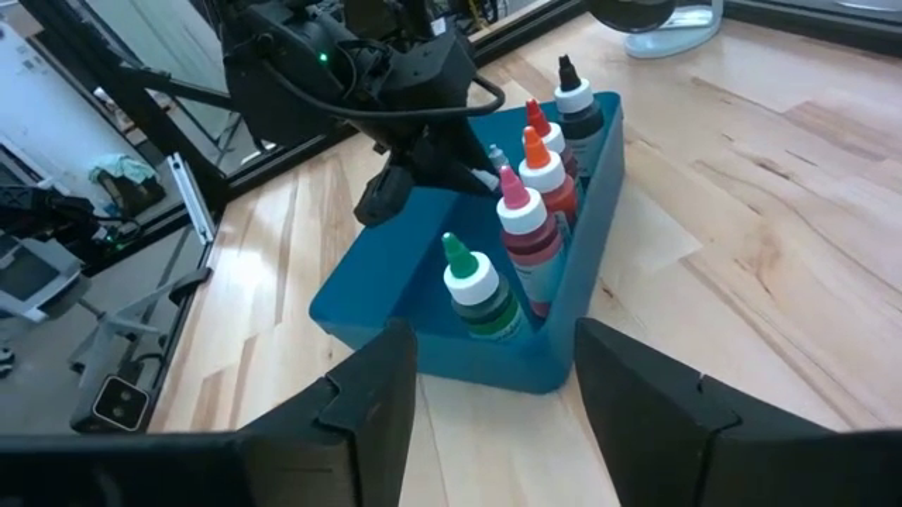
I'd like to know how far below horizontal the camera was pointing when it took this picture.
approximately 38°

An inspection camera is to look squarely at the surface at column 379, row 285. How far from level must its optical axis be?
approximately 4°

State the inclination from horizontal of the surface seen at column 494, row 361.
approximately 88°

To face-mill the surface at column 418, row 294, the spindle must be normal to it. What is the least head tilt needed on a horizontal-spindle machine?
approximately 89°

